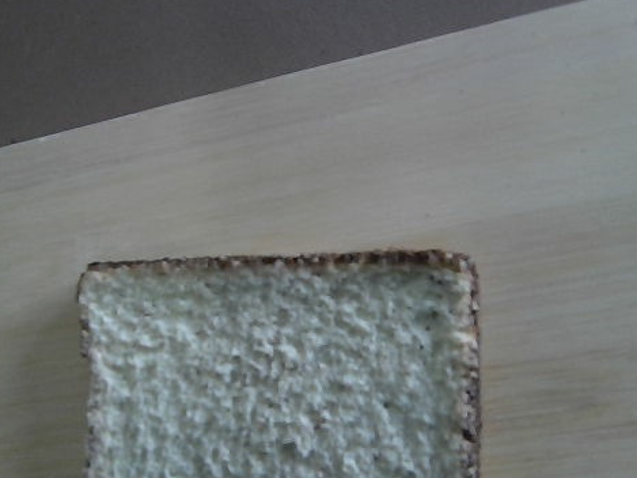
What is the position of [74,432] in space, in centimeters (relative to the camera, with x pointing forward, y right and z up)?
(18.5, -7.3, -5.8)

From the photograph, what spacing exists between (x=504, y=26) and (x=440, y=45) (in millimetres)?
18

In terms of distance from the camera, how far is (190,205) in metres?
0.189

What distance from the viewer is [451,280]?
0.158 meters

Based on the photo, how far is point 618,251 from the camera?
0.165 m

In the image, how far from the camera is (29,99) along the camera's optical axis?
0.215 meters

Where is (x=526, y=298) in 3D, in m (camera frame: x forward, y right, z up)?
(0.167, 0.054, -0.016)

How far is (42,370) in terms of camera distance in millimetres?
189

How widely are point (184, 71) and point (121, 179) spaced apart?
42mm

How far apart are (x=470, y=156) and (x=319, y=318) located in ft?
0.201

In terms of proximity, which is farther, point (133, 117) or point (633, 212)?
point (133, 117)

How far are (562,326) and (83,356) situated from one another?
0.430 feet

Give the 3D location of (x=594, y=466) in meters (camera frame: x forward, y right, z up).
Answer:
(0.159, 0.069, -0.057)

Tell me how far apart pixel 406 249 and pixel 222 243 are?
0.178 ft

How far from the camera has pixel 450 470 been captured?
15.4cm

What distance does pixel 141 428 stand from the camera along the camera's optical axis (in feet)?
0.560

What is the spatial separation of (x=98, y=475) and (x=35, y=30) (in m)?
0.151

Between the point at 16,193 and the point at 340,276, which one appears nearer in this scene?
the point at 340,276

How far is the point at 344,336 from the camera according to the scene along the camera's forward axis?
162mm

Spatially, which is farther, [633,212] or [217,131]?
[217,131]

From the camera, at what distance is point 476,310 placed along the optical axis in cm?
16.4
